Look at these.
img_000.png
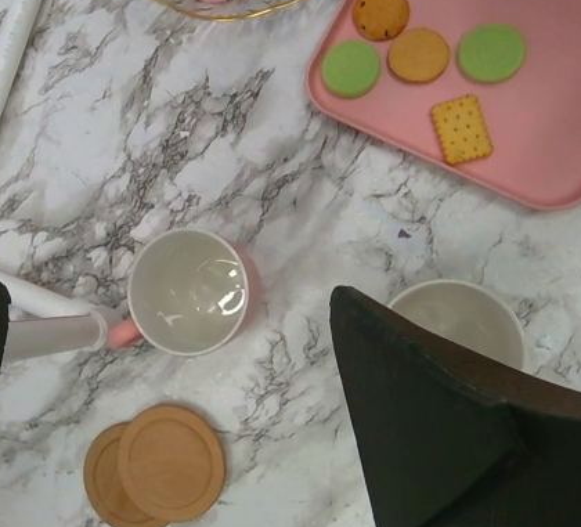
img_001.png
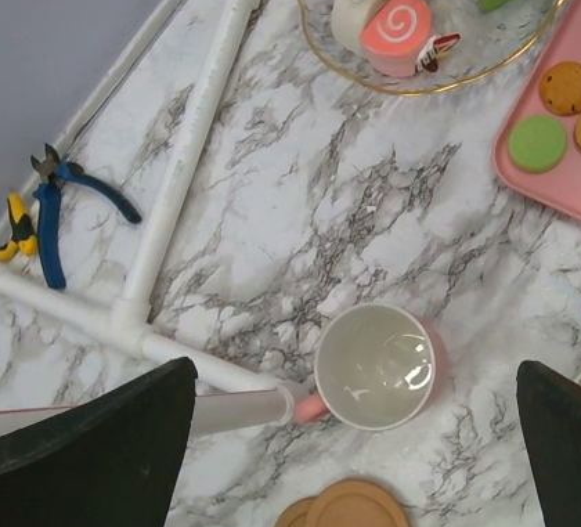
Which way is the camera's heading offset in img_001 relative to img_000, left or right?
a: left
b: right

a

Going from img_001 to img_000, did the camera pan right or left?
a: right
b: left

a

